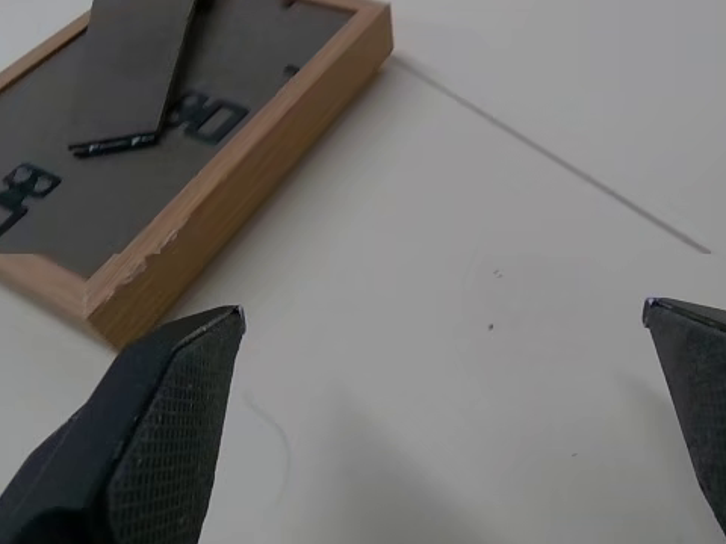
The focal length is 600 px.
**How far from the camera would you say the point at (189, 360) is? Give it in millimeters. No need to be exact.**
79

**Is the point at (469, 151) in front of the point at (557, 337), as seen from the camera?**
Nope.

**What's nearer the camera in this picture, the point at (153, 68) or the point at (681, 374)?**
point at (681, 374)

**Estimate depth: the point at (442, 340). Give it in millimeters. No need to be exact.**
154

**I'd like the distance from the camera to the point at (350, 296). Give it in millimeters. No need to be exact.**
170

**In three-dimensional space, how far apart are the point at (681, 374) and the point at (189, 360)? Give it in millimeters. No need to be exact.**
74

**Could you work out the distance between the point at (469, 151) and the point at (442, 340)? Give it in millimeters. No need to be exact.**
73

